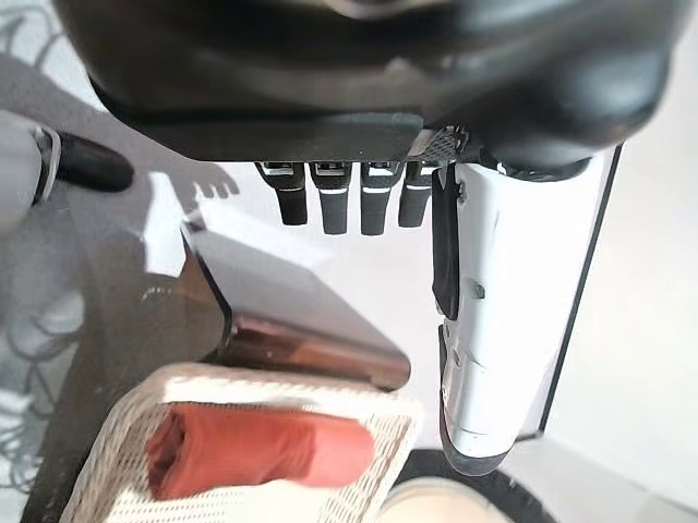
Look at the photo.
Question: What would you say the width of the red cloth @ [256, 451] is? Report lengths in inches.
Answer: Just about 2.8 inches.

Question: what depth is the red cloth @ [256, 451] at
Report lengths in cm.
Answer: Maybe 30.7 centimetres.

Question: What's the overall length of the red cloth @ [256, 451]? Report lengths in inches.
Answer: I'd say 8.7 inches.

